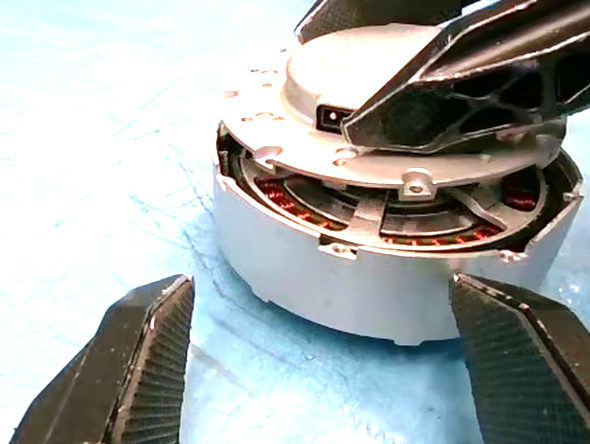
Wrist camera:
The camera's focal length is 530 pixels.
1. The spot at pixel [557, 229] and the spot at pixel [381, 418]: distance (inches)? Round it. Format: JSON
{"result_in": 2}
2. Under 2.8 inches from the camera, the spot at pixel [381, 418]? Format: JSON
{"result": false}
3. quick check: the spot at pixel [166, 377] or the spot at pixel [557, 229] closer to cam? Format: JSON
{"result": "spot at pixel [166, 377]"}
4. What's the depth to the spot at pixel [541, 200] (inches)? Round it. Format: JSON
{"result_in": 5}
